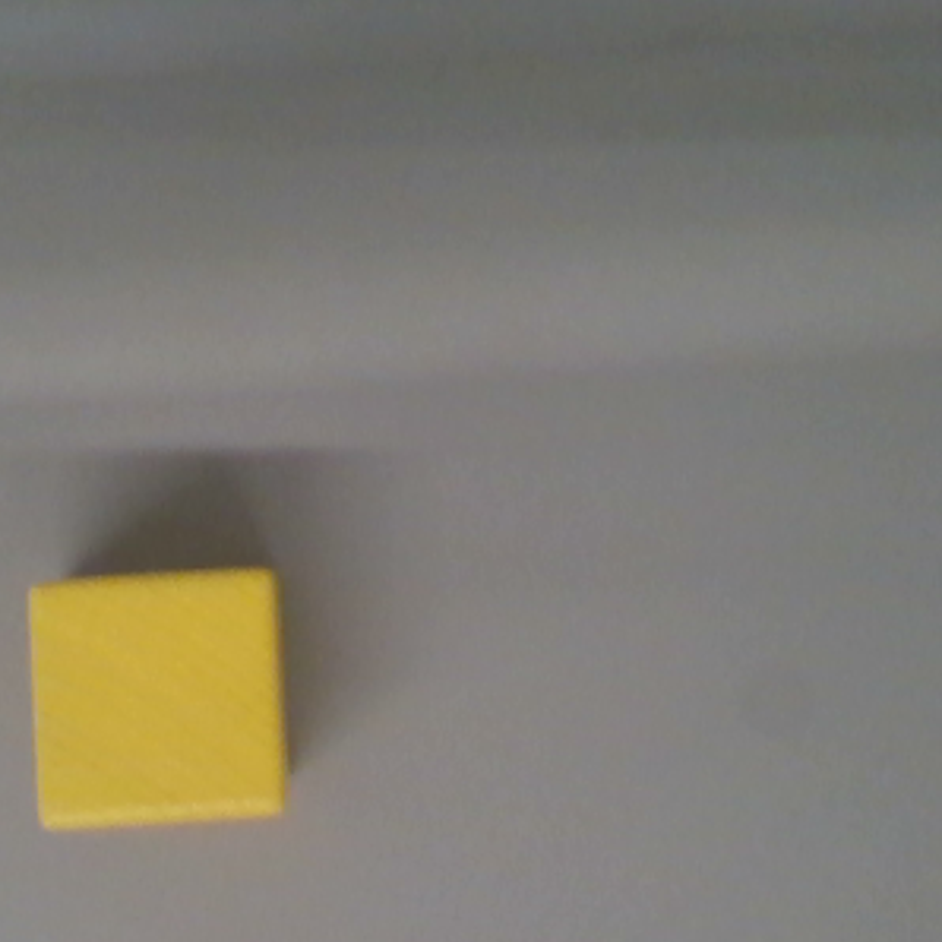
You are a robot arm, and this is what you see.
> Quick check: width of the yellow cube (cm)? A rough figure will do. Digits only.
4
